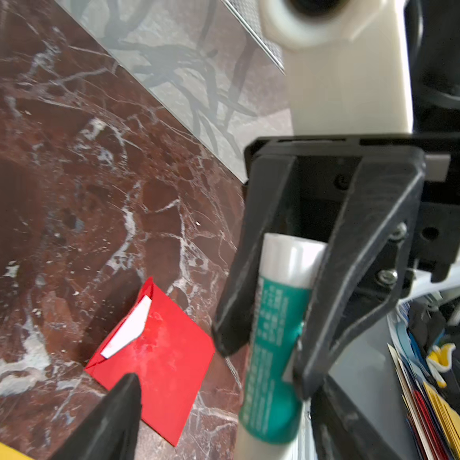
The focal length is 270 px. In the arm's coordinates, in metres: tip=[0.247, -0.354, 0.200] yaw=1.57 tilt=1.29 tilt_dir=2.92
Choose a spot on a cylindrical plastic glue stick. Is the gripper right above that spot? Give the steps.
Cylindrical plastic glue stick: pixel (291, 255)
Where the gripper would land: (226, 385)
Gap right in the picture ≈ -0.005 m, after correcting for the viewing angle (in raw pixels, the point is right of the landing spot)
Gap up in the picture ≈ 0.028 m
Picture right, in the arm's axes = (cos(yaw), sin(yaw)) = (cos(1.57), sin(1.57)) = (0.001, 1.000)
Picture up, in the arm's axes = (-sin(yaw), cos(yaw)) = (-1.000, 0.001)
Move = gap right * picture right + gap up * picture up = -0.005 * (0.001, 1.000) + 0.028 * (-1.000, 0.001) = (-0.028, -0.005) m
Goal = tip + move = (0.247, -0.354) + (-0.028, -0.005) = (0.219, -0.359) m
Distance to move = sqrt((-0.028)^2 + (-0.005)^2) = 0.028 m
Lined up (within 0.02 m)? 0.028 >= 0.02, so no
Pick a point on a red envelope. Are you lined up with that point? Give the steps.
Red envelope: pixel (157, 345)
Where the gripper would land: (226, 385)
Gap right in the picture ≈ 0.052 m, after correcting for the viewing angle (in raw pixels, the point is left of the landing spot)
Gap up in the picture ≈ 0.083 m
Picture right, in the arm's axes = (cos(yaw), sin(yaw)) = (cos(1.57), sin(1.57)) = (0.001, 1.000)
Picture up, in the arm's axes = (-sin(yaw), cos(yaw)) = (-1.000, 0.001)
Move = gap right * picture right + gap up * picture up = 0.052 * (0.001, 1.000) + 0.083 * (-1.000, 0.001) = (-0.083, 0.052) m
Goal = tip + move = (0.247, -0.354) + (-0.083, 0.052) = (0.164, -0.302) m
Distance to move = sqrt((-0.083)^2 + 0.052^2) = 0.098 m
Lined up (within 0.02 m)? 0.098 >= 0.02, so no
